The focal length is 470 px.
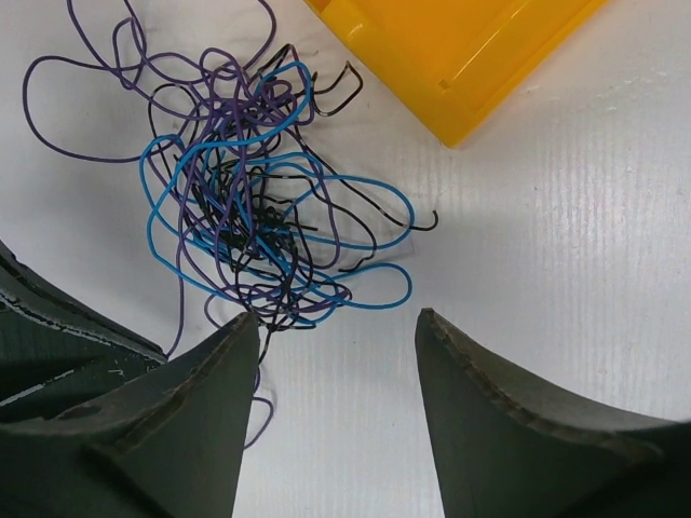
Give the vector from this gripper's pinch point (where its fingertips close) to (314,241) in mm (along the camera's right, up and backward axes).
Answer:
(-11, 27, -87)

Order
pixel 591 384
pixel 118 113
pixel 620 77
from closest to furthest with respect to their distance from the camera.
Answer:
pixel 620 77, pixel 591 384, pixel 118 113

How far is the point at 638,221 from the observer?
0.19 meters

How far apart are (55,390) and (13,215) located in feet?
0.51

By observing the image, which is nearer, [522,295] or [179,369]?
[179,369]

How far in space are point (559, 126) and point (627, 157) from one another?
30 mm

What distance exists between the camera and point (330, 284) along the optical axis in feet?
0.77

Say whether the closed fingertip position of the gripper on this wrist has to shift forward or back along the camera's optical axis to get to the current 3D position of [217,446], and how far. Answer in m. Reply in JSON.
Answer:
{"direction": "back", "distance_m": 0.052}

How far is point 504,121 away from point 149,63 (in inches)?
7.34

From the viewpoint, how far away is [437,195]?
21.6cm

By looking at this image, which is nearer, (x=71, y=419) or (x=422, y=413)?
(x=71, y=419)

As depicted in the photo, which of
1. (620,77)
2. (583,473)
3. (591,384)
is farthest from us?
(591,384)

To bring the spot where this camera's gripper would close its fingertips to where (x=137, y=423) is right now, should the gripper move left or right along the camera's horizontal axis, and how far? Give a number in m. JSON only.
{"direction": "left", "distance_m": 0.024}

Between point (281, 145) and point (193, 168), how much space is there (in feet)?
0.15

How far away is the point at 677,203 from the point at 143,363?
9.62 inches

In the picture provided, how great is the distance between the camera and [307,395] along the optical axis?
25.0 centimetres

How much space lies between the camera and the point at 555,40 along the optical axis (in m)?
0.17

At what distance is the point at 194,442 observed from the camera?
83 millimetres

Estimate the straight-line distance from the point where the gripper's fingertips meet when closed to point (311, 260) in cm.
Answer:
8.9

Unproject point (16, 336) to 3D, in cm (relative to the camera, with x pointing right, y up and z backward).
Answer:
(-12.6, -2.9, -17.3)

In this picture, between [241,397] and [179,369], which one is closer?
[179,369]

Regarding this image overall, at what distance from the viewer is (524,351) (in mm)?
215

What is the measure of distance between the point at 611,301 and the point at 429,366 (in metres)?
0.12

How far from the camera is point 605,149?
194mm

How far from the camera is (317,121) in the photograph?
0.23 meters

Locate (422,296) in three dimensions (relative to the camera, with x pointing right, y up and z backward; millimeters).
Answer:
(36, -18, -224)

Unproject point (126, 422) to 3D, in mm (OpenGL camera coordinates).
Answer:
(-31, -23, -64)
